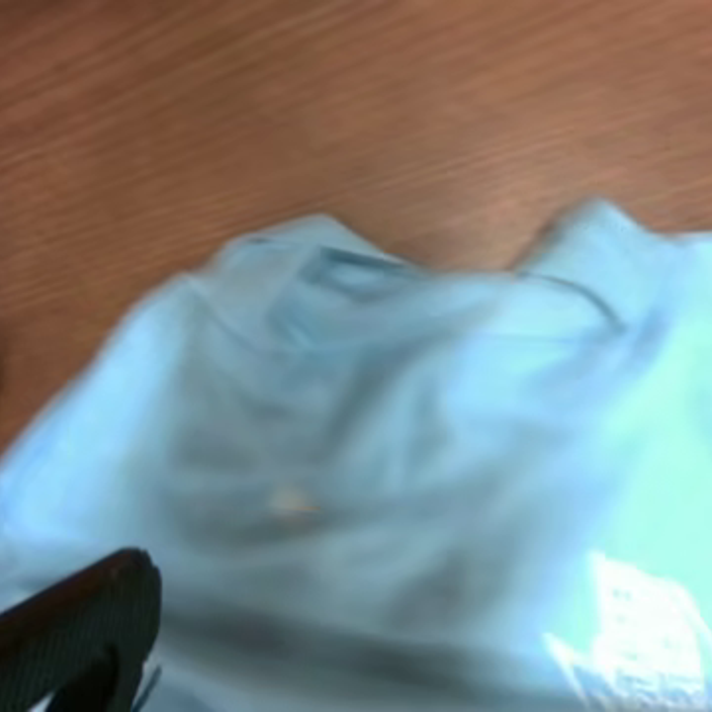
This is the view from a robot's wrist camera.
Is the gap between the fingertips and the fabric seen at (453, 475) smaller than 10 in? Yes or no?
yes
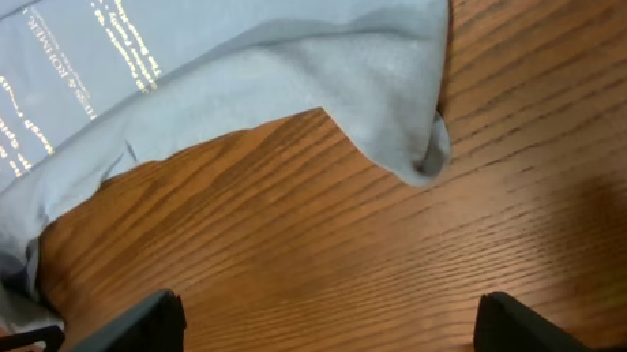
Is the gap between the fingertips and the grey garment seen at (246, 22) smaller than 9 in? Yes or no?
yes
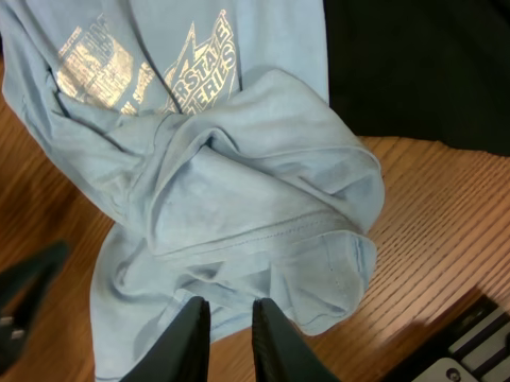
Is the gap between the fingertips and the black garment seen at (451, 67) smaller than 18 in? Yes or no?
yes
